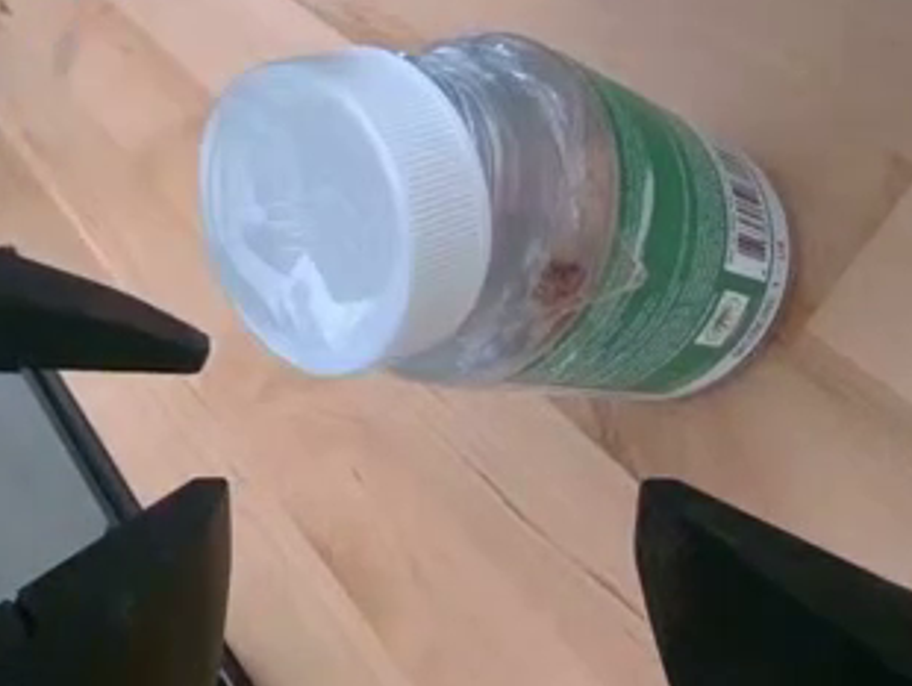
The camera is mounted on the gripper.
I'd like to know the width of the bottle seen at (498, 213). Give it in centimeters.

5.7

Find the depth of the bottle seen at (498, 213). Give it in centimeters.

13.9

